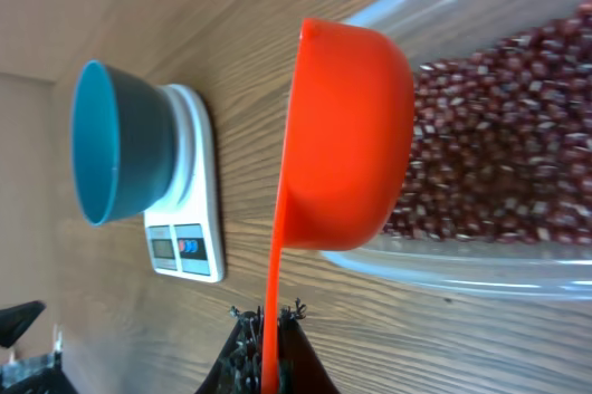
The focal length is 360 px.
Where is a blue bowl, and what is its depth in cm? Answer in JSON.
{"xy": [121, 123], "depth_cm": 30.6}
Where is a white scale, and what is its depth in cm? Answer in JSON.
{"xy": [183, 233], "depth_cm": 39.9}
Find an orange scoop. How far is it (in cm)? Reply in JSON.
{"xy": [350, 121], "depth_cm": 9.7}
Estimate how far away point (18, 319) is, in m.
0.426
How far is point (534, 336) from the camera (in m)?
0.175
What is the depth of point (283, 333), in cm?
7.8
